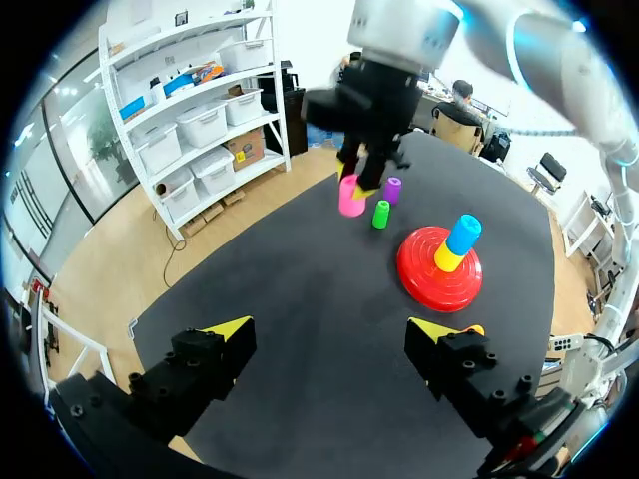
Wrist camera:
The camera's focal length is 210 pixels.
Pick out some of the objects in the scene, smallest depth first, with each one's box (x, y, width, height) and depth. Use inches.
- blue cylinder: [446, 215, 36, 41], 9.9 in
- red round base: [397, 227, 85, 85], 11.8 in
- yellow cylinder: [434, 240, 30, 32], 12.1 in
- green cylinder: [372, 200, 18, 30], 15.5 in
- purple cylinder: [383, 177, 19, 29], 16.7 in
- clear plastic bin: [176, 102, 52, 46], 37.4 in
- clear plastic bin: [156, 167, 44, 54], 44.2 in
- clear plastic bin: [222, 89, 43, 37], 45.7 in
- clear plastic bin: [191, 147, 44, 48], 48.5 in
- office chair: [430, 108, 53, 49], 50.8 in
- brown cardboard box: [181, 214, 25, 24], 51.6 in
- brown cardboard box: [201, 203, 23, 20], 55.6 in
- brown cardboard box: [225, 127, 40, 45], 58.7 in
- brown cardboard box: [222, 189, 23, 18], 59.4 in

